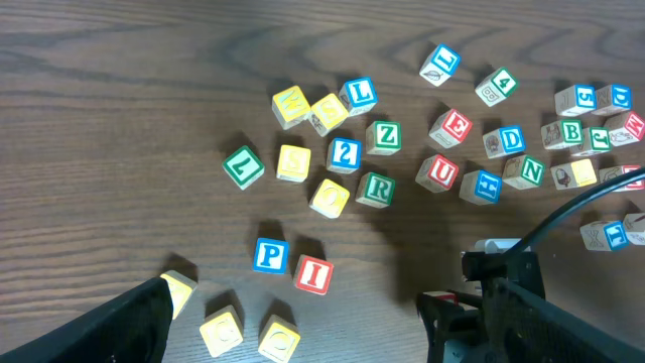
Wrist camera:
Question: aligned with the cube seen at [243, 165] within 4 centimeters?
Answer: no

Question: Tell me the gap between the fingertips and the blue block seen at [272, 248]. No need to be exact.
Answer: About 22 centimeters.

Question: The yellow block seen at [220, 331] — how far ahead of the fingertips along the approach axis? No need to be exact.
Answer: Approximately 13 centimeters.

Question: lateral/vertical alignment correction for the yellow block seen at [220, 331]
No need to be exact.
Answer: 9 centimeters to the left and 18 centimeters down in the gripper's own frame.

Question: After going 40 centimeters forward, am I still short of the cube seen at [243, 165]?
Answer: no

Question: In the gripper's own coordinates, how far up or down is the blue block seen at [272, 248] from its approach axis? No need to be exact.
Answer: In the tool frame, the vertical correction needed to align with the blue block seen at [272, 248] is 12 centimeters down.

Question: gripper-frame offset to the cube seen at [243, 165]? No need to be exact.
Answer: Using the gripper's own axes, the move from the fingertips to the cube seen at [243, 165] is 8 centimeters to the left, 5 centimeters down and 22 centimeters forward.

